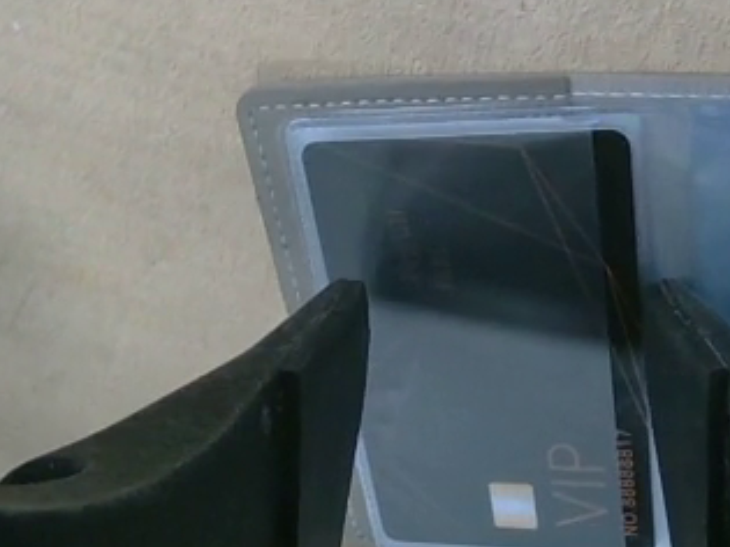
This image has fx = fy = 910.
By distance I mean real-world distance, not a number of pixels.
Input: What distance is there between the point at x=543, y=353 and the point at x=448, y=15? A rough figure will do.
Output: 59 mm
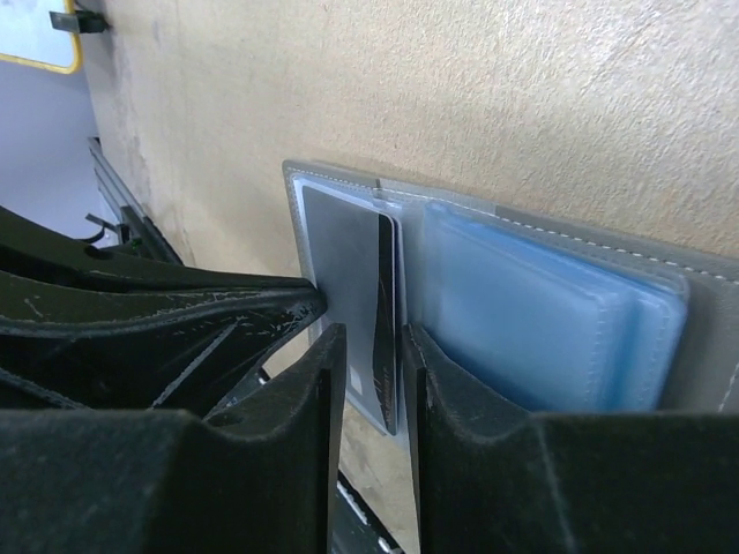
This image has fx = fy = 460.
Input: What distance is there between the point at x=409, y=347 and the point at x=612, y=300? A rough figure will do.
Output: 49 mm
